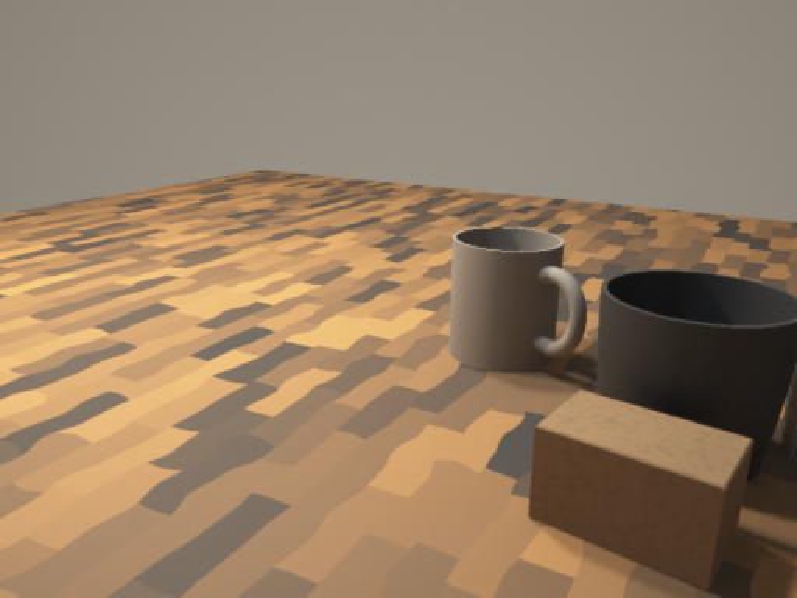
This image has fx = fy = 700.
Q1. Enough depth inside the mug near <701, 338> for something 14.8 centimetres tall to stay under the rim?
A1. no

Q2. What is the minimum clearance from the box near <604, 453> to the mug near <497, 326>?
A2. 9.2 centimetres

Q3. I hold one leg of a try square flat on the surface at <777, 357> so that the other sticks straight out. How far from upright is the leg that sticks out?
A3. 87°

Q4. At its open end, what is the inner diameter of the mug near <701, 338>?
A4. 8.5 centimetres

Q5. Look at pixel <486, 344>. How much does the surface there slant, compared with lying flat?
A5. 89°

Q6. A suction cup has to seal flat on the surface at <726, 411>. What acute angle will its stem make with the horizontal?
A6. 5°

